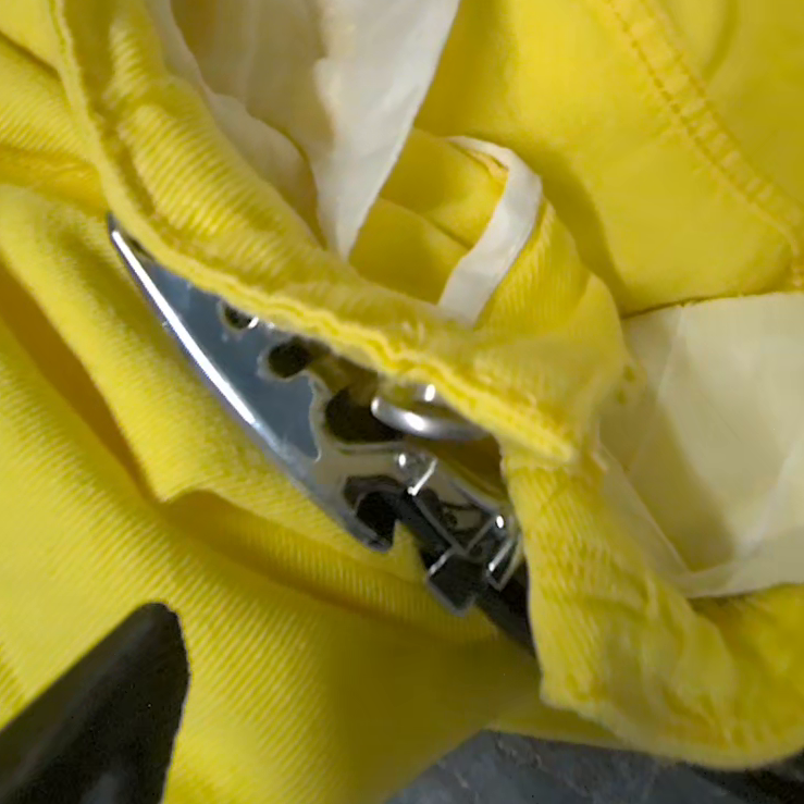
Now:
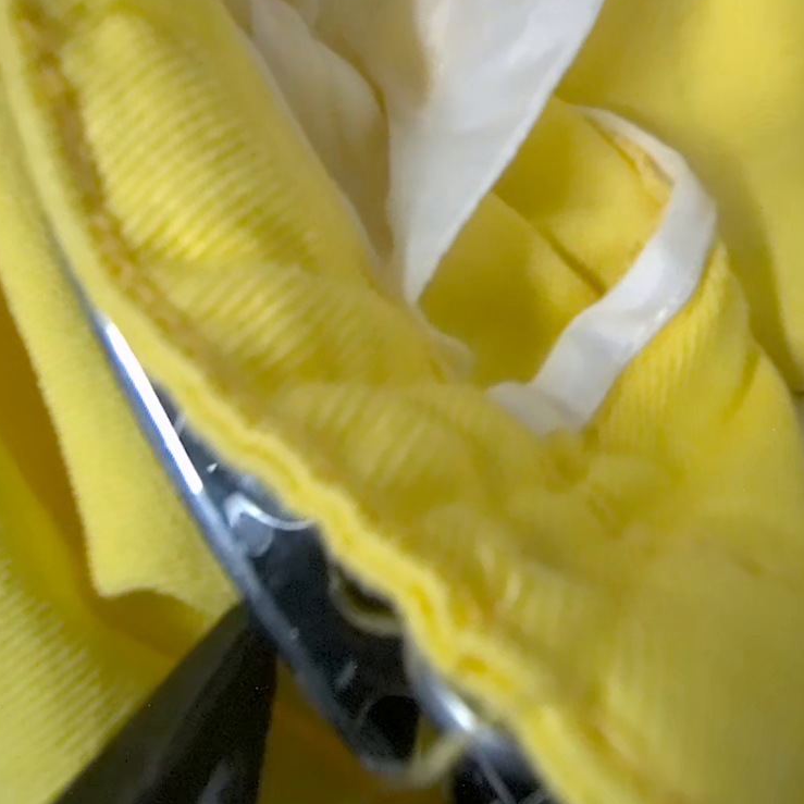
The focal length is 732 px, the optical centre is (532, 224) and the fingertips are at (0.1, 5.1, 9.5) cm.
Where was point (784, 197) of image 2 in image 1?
[599, 175]
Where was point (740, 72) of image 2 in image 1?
[549, 95]
